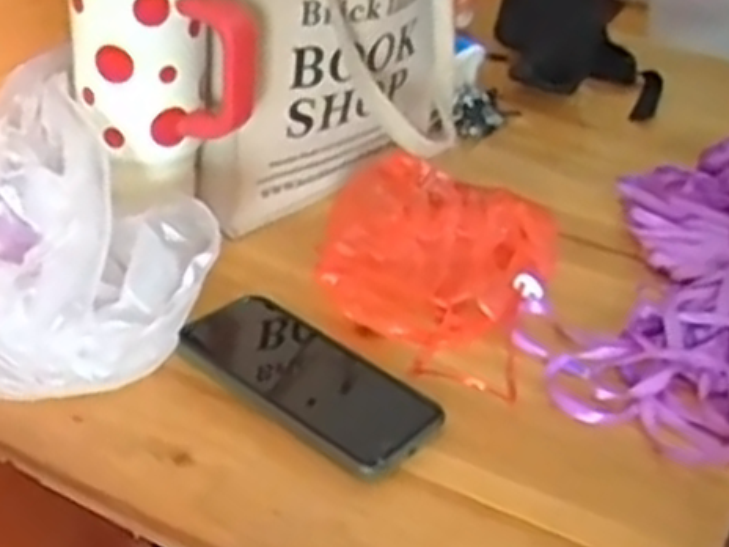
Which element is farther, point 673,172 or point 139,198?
point 673,172

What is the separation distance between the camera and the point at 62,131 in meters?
0.662

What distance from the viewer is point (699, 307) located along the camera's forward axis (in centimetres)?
71.2

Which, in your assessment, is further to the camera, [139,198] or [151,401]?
[139,198]

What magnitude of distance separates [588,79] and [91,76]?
0.593 meters

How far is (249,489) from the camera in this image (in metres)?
0.578

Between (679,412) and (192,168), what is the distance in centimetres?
36.5

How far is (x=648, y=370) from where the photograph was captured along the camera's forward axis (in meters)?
0.663

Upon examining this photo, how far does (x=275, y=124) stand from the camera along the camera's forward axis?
758 mm

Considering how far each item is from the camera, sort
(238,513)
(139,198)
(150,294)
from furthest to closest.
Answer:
(139,198)
(150,294)
(238,513)

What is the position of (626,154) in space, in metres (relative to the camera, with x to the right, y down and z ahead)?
(0.238, -0.108, 0.943)

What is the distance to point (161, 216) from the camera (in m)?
0.643

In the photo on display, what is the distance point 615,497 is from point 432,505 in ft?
0.352

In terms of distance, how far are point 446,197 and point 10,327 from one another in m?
0.347

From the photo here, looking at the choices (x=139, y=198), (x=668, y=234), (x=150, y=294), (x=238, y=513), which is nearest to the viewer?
(x=238, y=513)

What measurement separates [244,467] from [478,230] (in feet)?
0.905

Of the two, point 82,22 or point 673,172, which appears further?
point 673,172

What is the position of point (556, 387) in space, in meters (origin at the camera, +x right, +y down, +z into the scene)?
(0.122, 0.072, 0.660)

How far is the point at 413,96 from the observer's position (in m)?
0.844

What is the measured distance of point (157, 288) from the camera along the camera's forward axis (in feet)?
2.057

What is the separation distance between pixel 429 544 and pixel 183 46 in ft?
1.119

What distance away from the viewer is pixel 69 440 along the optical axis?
600 mm

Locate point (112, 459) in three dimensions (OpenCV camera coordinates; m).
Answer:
(-0.141, 0.104, 0.592)
